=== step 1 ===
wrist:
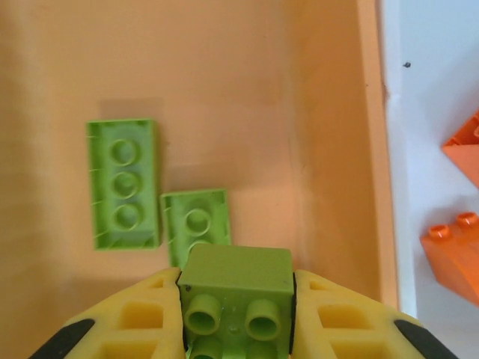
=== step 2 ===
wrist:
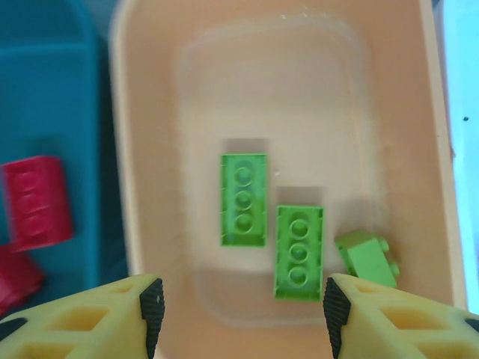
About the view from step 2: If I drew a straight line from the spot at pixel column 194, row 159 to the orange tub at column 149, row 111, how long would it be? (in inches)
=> The distance of the spot at pixel column 194, row 159 from the orange tub at column 149, row 111 is about 2.0 inches.
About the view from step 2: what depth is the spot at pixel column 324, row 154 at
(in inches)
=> The camera depth at the spot at pixel column 324, row 154 is 8.1 inches.
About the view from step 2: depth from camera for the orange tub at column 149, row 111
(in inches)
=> Seen from the camera, the orange tub at column 149, row 111 lies at a depth of 7.0 inches.
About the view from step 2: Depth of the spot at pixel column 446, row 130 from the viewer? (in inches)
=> Along the camera's viewing axis, the spot at pixel column 446, row 130 is 5.5 inches out.
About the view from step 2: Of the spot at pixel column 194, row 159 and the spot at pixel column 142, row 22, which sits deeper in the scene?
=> Of the pair the spot at pixel column 194, row 159 and the spot at pixel column 142, row 22, the one farther out is the spot at pixel column 194, row 159.
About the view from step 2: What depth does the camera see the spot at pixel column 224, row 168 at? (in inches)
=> The spot at pixel column 224, row 168 has a depth from the camera of 8.0 inches.
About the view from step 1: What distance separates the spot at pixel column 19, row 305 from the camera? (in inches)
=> The camera depth at the spot at pixel column 19, row 305 is 5.4 inches.
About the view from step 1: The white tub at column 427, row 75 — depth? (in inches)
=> The camera sees the white tub at column 427, row 75 at a depth of 6.1 inches.
